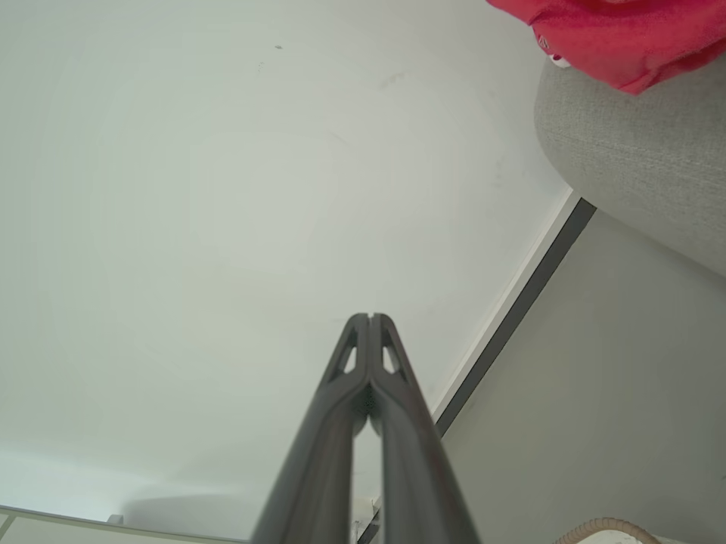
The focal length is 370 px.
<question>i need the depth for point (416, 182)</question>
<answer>628 mm</answer>
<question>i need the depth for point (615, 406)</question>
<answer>520 mm</answer>
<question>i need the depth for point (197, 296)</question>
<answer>697 mm</answer>
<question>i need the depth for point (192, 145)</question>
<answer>582 mm</answer>
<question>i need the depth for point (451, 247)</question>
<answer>688 mm</answer>
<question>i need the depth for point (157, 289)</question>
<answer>684 mm</answer>
